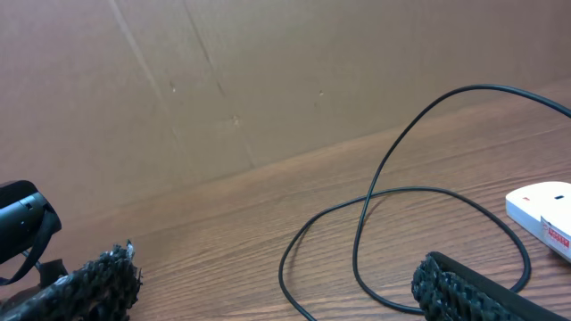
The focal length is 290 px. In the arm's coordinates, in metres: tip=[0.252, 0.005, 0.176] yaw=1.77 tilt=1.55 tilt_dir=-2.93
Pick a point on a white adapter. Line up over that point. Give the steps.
White adapter: pixel (538, 203)
Where the gripper would land: below the image
Offset right in the image: about 0.204 m
Offset up in the image: about 0.165 m
Image right, in the arm's axes = (cos(yaw), sin(yaw)) = (cos(1.77), sin(1.77)) = (-0.198, 0.980)
Image up, in the arm's axes = (-sin(yaw), cos(yaw)) = (-0.980, -0.198)
Move = offset right * image right + offset up * image up = 0.204 * (-0.198, 0.980) + 0.165 * (-0.980, -0.198) = (-0.202, 0.167) m
Goal = tip + move = (0.252, 0.005) + (-0.202, 0.167) = (0.050, 0.172) m
Distance to move = sqrt((-0.202)^2 + 0.167^2) = 0.262 m
Lined up before moving (within 0.02 m)? 0.262 >= 0.02, so no
